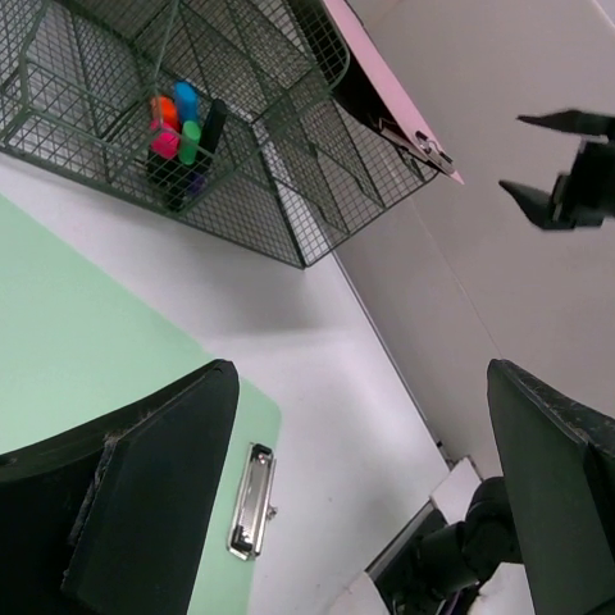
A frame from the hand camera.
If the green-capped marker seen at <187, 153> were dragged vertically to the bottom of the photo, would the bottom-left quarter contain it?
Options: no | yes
yes
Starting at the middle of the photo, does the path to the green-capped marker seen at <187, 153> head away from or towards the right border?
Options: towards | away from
away from
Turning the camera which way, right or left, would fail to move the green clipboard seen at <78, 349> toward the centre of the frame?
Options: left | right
right
